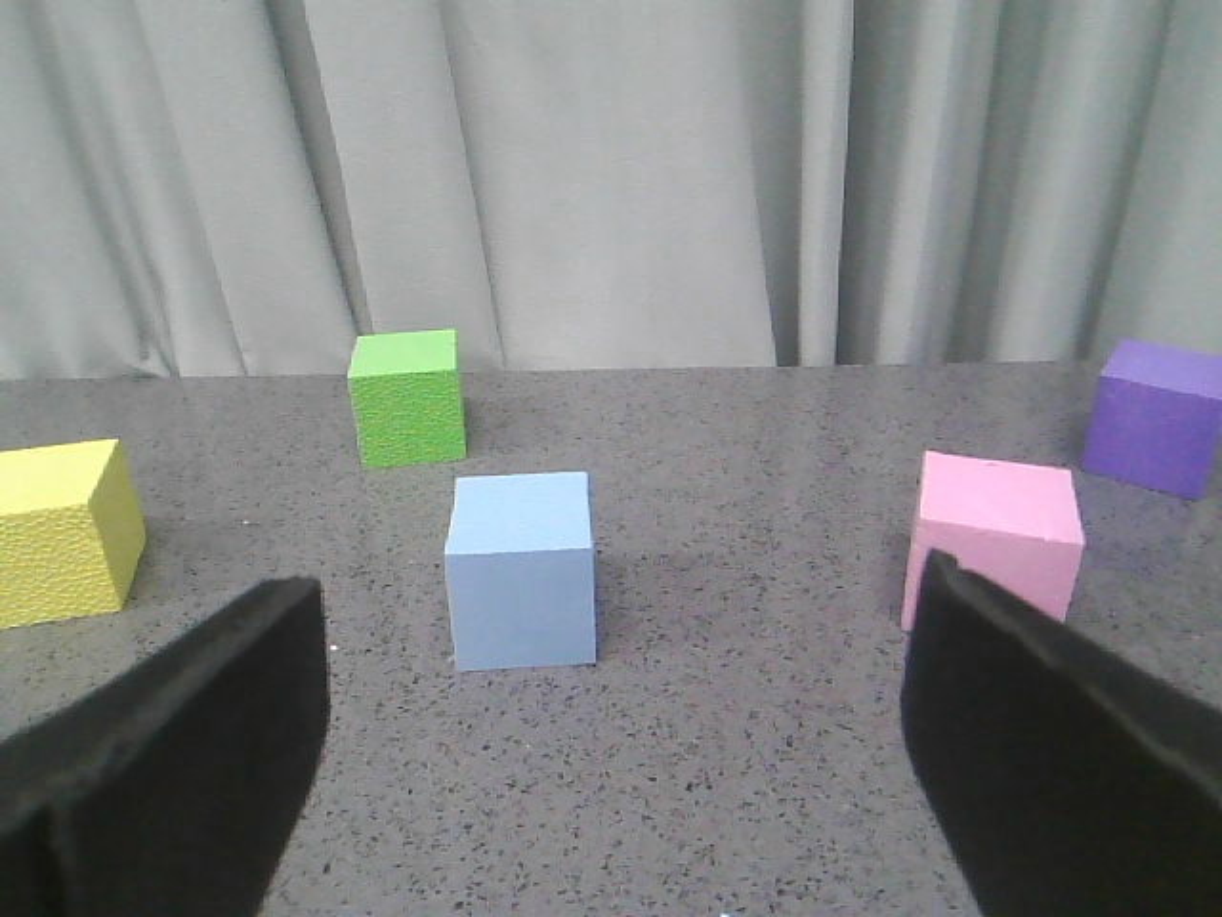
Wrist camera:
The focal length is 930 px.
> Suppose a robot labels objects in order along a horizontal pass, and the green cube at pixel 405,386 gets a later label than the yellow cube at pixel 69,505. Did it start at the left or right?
left
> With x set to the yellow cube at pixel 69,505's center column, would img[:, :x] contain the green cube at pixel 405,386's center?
no
